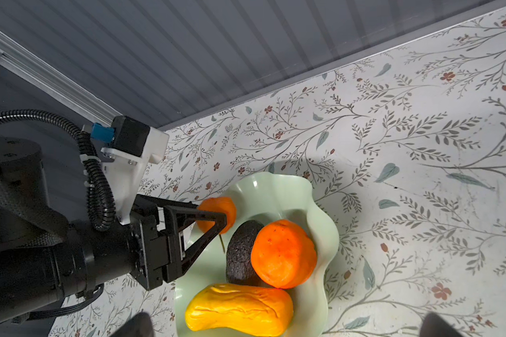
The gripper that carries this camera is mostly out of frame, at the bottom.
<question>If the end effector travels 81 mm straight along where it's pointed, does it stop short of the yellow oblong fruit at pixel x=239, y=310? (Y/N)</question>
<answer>Y</answer>
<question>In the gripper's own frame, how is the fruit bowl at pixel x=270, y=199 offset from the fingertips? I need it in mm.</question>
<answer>The gripper should go 20 mm left, 104 mm down and 251 mm forward.</answer>
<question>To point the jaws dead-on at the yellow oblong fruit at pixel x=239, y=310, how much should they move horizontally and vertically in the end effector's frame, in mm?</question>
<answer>Go 48 mm left and 162 mm down.</answer>
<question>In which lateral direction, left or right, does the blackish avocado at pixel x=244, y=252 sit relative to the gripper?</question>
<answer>From what I can see, left.</answer>
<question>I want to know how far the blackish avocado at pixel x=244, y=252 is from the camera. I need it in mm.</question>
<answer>Somewhere near 334 mm.</answer>
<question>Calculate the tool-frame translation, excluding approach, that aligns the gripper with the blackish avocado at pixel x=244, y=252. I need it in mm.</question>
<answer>You'd move 50 mm left and 143 mm down.</answer>
